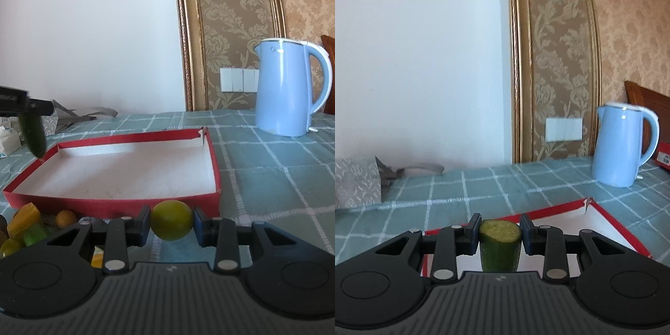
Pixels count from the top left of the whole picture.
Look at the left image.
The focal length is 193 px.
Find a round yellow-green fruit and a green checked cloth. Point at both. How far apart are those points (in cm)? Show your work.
Round yellow-green fruit: at (172, 223), depth ≈ 12.0 cm
Green checked cloth: at (292, 185), depth ≈ 22.8 cm
Gap in the image plane ≈ 17.0 cm
Depth gap = 22.8 - 12.0 = 10.8 cm
Total distance = √(gap in the image plane² + depth gap²) = √(17.0² + 10.8²) = 20.1 cm
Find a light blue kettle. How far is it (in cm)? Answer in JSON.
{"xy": [288, 90], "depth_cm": 35.4}
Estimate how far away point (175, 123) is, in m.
0.516
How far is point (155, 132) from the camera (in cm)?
35.2
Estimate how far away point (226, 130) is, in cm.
43.7
